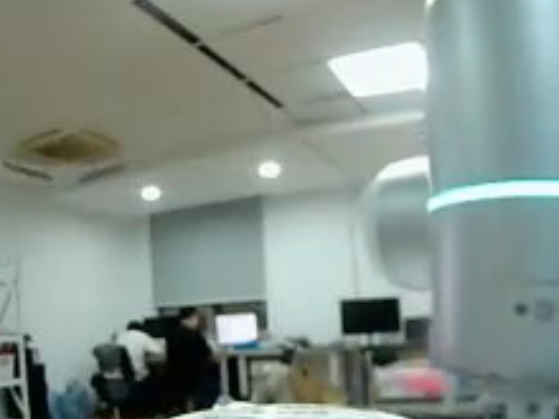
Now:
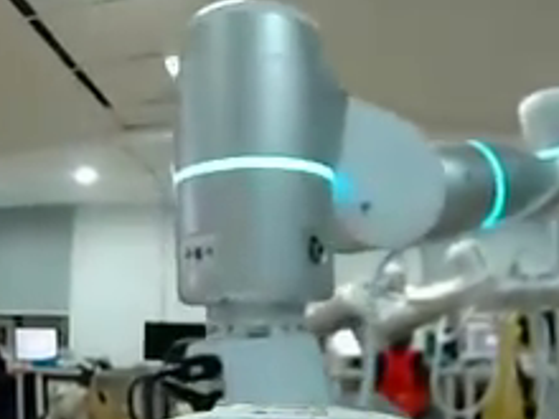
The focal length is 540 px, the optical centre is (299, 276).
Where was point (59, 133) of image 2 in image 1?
[237, 135]
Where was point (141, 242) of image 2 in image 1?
[329, 224]
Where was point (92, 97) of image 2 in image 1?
[265, 102]
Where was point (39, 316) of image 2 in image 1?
[237, 302]
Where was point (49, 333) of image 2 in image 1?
[249, 318]
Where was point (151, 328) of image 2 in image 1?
[346, 305]
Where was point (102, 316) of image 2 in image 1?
[299, 297]
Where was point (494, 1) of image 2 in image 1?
out of view
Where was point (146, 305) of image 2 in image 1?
[339, 284]
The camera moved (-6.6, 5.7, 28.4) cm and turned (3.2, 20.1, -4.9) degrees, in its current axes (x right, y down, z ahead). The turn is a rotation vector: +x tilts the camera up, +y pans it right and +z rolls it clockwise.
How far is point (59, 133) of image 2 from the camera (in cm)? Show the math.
In image 1: (237, 135)
Lens distortion: too large to triangulate
Depth by eye ≈ 375.9 cm
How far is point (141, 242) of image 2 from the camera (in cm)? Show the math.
In image 1: (329, 224)
Lens distortion: small
Corrected for the turn = (329, 224) rotated by (-3.2, -20.1, 4.9) degrees = (138, 248)
Parallax in y = 248 − 242 = 6 px, too small to triangulate
Depth by eye ≈ 492.2 cm
